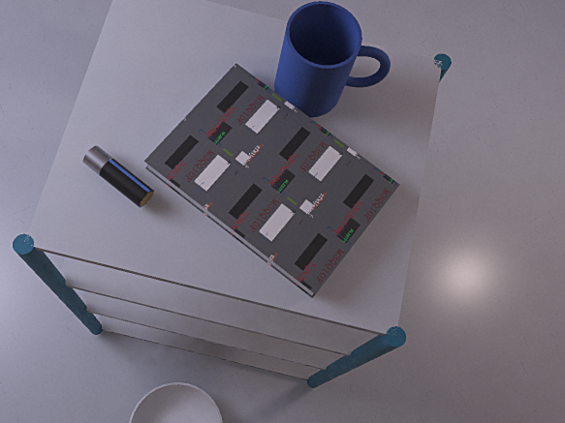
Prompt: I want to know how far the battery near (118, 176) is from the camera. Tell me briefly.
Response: Close to 0.648 meters.

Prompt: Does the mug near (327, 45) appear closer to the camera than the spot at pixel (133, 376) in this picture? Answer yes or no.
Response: yes

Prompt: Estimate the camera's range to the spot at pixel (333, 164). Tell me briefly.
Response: 0.679 meters.

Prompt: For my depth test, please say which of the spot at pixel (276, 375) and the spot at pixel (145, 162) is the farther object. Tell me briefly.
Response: My answer is the spot at pixel (276, 375).

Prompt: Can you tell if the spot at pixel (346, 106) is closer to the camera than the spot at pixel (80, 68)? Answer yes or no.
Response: yes

